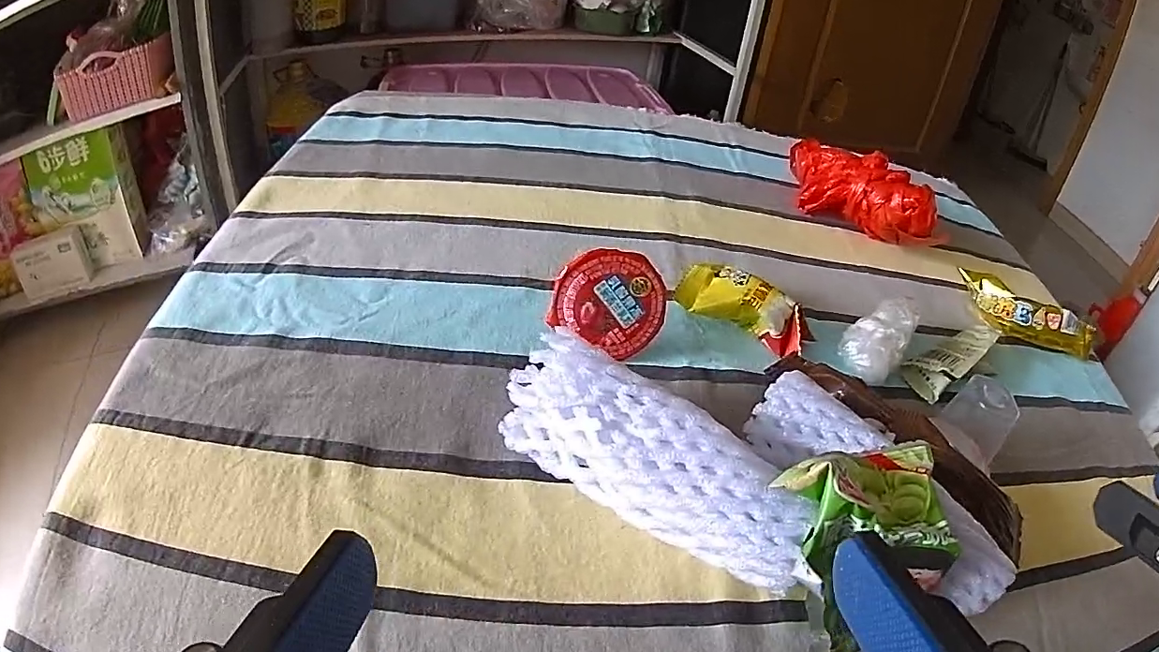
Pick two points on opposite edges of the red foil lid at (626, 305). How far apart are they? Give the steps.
Real size ≈ 4.6 cm
Opposite edges: (562, 272), (662, 324)
Size in pixels = √((662 − 562)² + (324 − 272)²) = 113 px
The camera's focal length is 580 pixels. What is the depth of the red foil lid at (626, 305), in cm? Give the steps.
Depth = focal length × real size ÷ size in pixels = 580 × 4.6 ÷ 113 = 23.6 cm
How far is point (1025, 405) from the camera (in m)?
0.256
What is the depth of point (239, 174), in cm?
89.5
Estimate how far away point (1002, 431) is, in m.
0.196
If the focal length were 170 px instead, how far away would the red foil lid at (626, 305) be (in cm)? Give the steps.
Depth = focal length × real size ÷ size in pixels = 170 × 4.6 ÷ 113 = 6.9 cm
